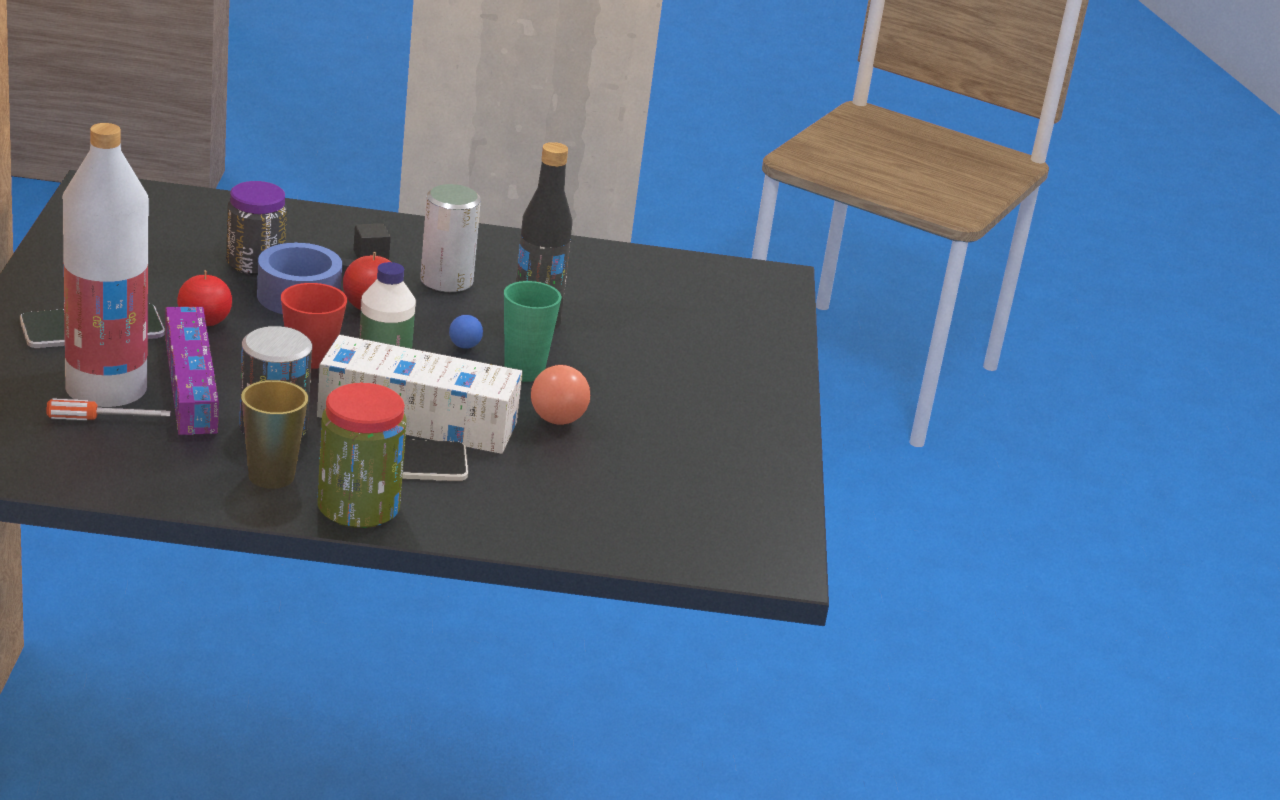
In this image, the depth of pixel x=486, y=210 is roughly 4.46 m.
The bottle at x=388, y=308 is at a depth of 2.46 m.
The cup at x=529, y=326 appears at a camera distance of 2.51 m.
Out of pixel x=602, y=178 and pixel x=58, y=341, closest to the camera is pixel x=58, y=341.
